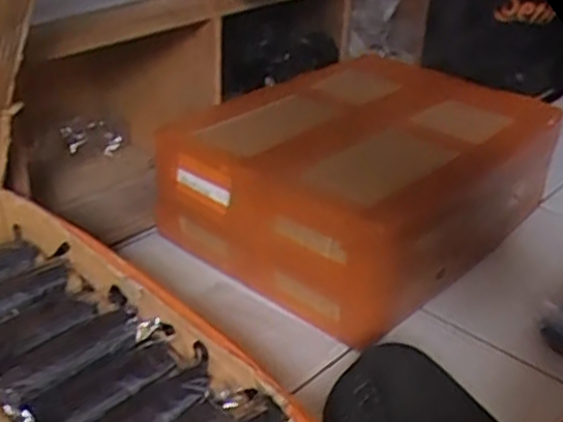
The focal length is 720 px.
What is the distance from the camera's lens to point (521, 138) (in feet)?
3.62

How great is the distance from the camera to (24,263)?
0.83 m

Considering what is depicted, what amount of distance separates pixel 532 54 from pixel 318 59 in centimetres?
63.7

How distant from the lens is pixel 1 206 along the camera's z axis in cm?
87.3

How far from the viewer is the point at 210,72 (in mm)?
1127

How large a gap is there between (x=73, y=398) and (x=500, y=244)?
73.4 centimetres

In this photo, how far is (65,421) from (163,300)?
5.54 inches

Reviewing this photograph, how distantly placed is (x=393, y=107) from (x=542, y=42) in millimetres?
694

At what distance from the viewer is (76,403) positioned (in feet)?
2.17

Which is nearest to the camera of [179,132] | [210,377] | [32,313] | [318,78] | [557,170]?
[210,377]

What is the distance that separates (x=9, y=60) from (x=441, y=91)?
2.510ft

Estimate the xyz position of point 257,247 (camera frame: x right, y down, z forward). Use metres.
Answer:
(-0.033, 0.049, 0.960)

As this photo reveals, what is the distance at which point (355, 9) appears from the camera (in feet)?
4.57

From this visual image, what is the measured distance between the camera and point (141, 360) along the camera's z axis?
713 millimetres

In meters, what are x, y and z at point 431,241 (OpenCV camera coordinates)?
(0.190, 0.039, 0.926)

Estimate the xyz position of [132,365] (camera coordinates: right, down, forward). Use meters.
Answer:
(-0.146, 0.152, 0.705)

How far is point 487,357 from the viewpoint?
92.0 centimetres

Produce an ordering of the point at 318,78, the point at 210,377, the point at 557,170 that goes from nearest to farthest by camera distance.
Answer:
1. the point at 210,377
2. the point at 318,78
3. the point at 557,170

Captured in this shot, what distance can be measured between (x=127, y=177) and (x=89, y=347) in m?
0.52

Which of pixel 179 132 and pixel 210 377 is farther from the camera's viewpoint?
pixel 179 132

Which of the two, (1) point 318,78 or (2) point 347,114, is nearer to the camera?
(2) point 347,114

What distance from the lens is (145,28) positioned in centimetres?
97.3

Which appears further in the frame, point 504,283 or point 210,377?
point 504,283
